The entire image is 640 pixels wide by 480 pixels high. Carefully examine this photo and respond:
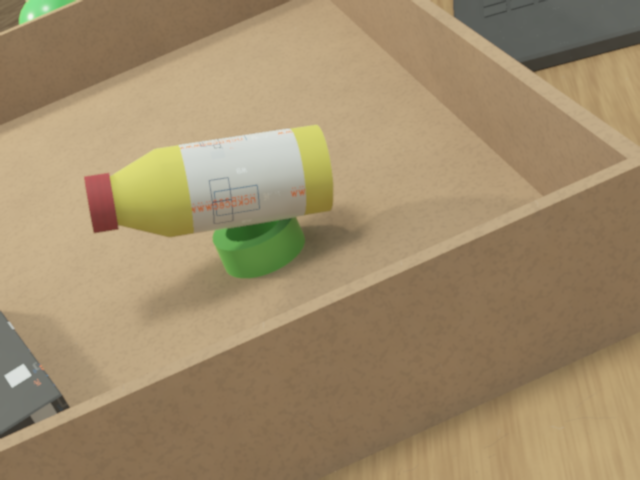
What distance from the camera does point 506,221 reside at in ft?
1.321

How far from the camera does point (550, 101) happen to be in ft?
1.544

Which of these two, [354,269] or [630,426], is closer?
[630,426]

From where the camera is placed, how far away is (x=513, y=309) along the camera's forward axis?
41.9 centimetres

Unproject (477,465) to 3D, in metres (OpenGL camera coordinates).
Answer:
(0.061, -0.087, -0.408)

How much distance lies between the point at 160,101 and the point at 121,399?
0.492 m

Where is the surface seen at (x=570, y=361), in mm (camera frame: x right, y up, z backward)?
(103, -50, -438)

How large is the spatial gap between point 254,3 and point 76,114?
18.8cm

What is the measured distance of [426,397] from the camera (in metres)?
0.427

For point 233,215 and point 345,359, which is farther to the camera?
point 233,215

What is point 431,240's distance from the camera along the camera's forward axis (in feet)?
1.790

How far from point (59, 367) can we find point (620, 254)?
302mm

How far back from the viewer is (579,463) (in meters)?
0.392

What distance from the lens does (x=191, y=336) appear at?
546mm

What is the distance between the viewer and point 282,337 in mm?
398

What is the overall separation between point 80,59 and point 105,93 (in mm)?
44

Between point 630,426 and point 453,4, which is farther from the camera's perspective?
point 453,4

